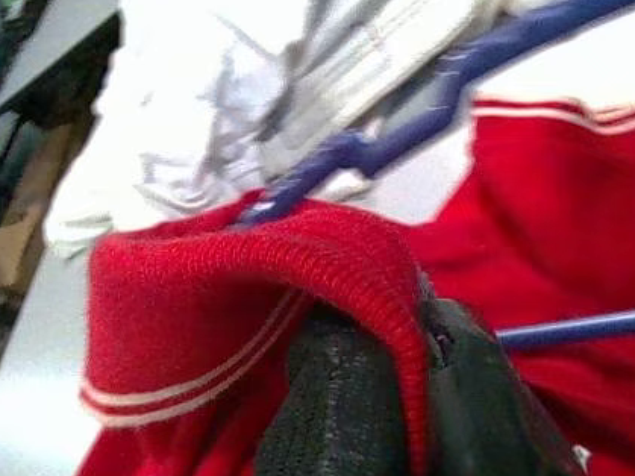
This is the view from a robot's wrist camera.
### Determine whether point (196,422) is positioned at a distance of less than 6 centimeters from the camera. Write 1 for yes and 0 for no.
0

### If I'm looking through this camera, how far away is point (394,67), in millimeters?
346

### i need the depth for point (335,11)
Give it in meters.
0.367

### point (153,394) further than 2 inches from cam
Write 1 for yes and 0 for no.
1

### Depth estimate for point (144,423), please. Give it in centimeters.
10.8

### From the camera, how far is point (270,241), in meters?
0.074

